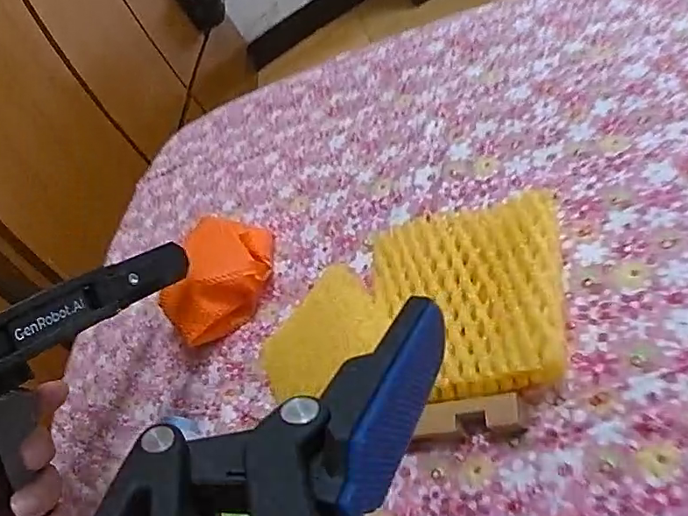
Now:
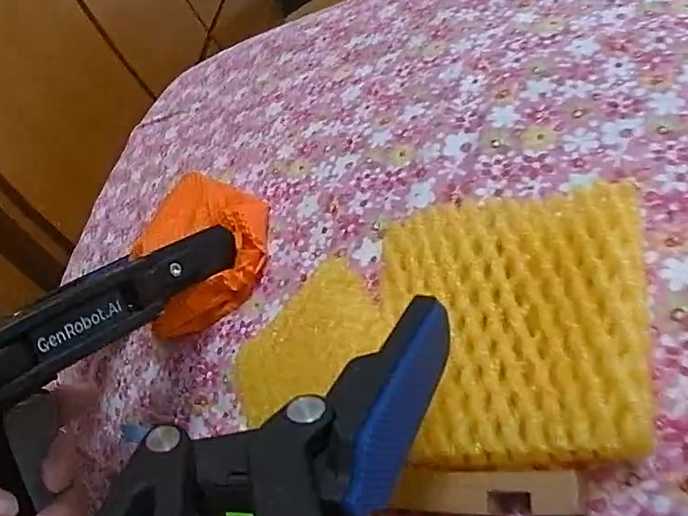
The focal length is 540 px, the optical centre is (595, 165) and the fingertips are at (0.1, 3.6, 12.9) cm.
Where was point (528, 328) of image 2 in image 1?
[480, 299]
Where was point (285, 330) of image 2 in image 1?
[298, 329]
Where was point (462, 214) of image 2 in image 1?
[431, 225]
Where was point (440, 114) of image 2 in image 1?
[410, 153]
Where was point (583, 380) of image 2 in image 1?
[516, 327]
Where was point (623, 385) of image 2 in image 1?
[543, 327]
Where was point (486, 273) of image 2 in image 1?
[449, 264]
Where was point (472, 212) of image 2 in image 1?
[438, 223]
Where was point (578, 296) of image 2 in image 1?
[512, 271]
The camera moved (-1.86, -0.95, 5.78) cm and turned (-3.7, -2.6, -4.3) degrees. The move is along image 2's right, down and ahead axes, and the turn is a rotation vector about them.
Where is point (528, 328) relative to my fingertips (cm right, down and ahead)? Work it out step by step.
Same point in image 1: (480, 299)
Lens distortion: small
With the camera's turn undone = (480, 299) rotated by (3.7, 2.6, 4.3) degrees = (499, 254)
Disparity in y = 254 - 328 = -74 px
Pixels from centre = 254 - 165 = 89 px
Depth = (focal length · move down - pixels from centre · move ahead) / disparity = (540 · (-0.95) - 89 · 5.78) / (-74) = (-513 - 514.42) / (-74) = -1027.42 / (-74) = 13.9 cm
Right of the camera ≈ -1.8 cm
Down from the camera ≈ 4.4 cm
Offset = (right, down, depth) - fingertips = (-1.8, 4.4, 13.9) - (0.1, 3.6, 12.9) = (-1.9, 0.8, 1.0) cm
If I closed now, would that point be between the fingertips? maybe
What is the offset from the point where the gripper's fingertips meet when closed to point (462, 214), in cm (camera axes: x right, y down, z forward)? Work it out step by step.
Same point in image 1: (431, 225)
Lens distortion: small
With the camera's turn undone = (431, 225) rotated by (3.7, 2.6, 4.3) degrees = (455, 178)
Disparity in y = 178 - 214 = -36 px
Pixels from centre = 178 - 165 = 13 px
Depth = (focal length · move down - pixels from centre · move ahead) / disparity = (540 · (-0.95) - 13 · 5.78) / (-36) = (-513 - 75.14) / (-36) = -588.14 / (-36) = 16.3 cm
Right of the camera = (x - centre x) · depth / focal length = (462 - 595) · 16.3 / 540 = -4.0 cm
Down from the camera = (y - centre y) · depth / focal length = (214 - 165) · 16.3 / 540 = 1.5 cm
Offset = (right, down, depth) - fingertips = (-4.0, 1.5, 16.3) - (0.1, 3.6, 12.9) = (-4.1, -2.1, 3.4) cm
If I closed now, would that point be between the fingertips? no
